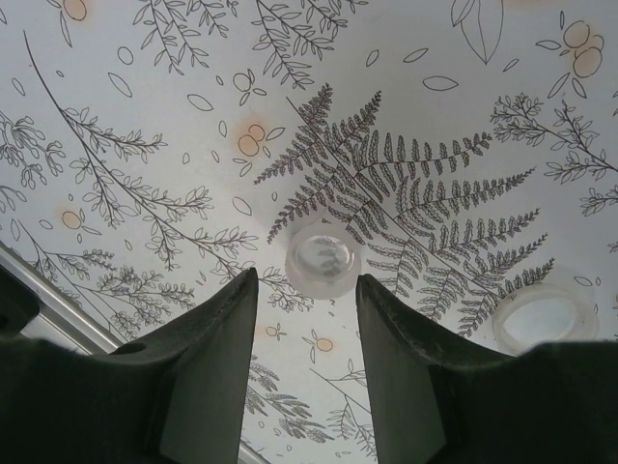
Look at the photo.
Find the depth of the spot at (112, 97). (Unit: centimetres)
15.1
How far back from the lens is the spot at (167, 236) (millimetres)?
176
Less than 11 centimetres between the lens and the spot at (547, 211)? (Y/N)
N.
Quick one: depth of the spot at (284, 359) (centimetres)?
20.1
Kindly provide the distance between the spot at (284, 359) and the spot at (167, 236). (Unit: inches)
3.4
